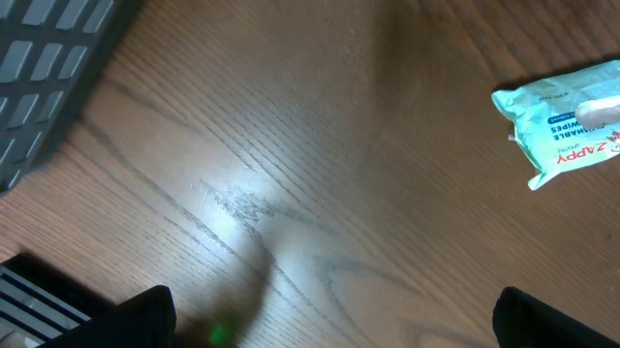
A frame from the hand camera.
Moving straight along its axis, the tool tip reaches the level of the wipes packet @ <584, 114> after 16.7 cm.
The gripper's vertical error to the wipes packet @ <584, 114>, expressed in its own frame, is 1.4 cm up.
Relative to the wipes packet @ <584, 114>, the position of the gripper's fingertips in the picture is lower.
